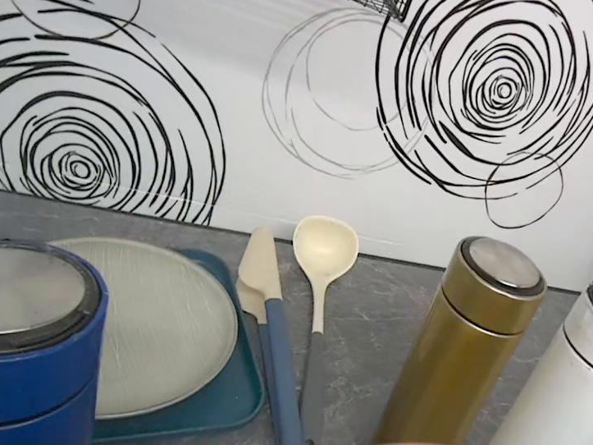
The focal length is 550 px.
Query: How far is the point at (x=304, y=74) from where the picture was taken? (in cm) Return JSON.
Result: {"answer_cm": 65.0}
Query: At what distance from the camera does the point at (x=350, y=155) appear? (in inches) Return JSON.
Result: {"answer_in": 27.6}
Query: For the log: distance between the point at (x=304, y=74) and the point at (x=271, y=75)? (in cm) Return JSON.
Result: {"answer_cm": 3.7}
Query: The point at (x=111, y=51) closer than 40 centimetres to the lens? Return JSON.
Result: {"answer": false}
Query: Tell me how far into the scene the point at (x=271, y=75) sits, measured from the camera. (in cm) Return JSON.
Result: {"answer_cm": 65.0}
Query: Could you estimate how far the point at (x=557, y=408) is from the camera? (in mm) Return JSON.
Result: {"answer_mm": 331}
